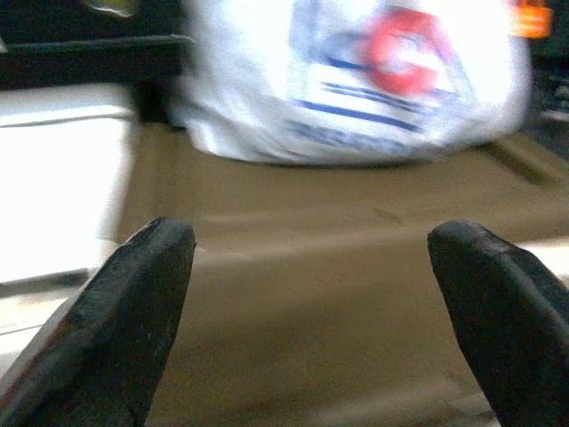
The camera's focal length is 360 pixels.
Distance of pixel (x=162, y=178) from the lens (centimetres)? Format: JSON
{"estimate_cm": 29.5}

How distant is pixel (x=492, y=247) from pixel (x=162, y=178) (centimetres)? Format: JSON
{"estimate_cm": 26.4}

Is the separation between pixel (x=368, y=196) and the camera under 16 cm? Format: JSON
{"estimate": false}

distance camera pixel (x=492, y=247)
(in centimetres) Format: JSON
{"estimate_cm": 7.7}

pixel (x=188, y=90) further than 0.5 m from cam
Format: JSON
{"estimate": false}

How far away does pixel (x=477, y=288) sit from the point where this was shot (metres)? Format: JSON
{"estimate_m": 0.079}

